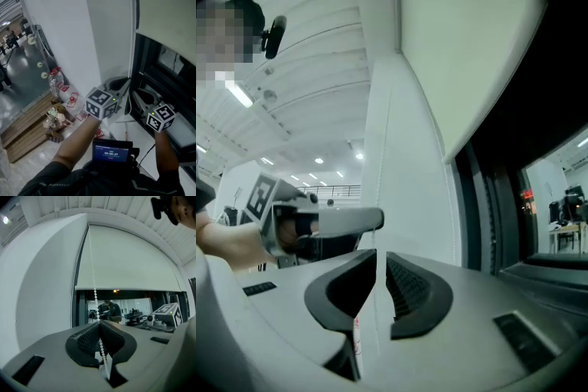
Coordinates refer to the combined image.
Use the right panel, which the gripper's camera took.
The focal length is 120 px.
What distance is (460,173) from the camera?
0.259m

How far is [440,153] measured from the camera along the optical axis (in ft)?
0.980

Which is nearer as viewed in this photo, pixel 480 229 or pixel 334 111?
pixel 480 229

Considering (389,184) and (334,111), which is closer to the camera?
(389,184)

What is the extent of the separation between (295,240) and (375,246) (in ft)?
0.551

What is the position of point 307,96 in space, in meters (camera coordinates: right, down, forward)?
(-1.136, -1.375, 1.035)

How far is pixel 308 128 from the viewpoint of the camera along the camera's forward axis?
1.584 meters

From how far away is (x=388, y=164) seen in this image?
0.294 meters

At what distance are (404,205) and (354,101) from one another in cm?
178.1

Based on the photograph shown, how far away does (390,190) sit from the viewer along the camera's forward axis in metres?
0.276

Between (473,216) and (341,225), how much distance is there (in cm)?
26.5

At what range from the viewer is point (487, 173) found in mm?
213

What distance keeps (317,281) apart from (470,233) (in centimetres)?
28.0

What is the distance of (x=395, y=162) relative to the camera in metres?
0.295

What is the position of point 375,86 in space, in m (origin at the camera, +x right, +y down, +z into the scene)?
(-0.068, -0.491, 0.396)

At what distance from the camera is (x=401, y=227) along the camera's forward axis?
0.833 ft

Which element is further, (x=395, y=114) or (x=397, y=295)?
(x=395, y=114)
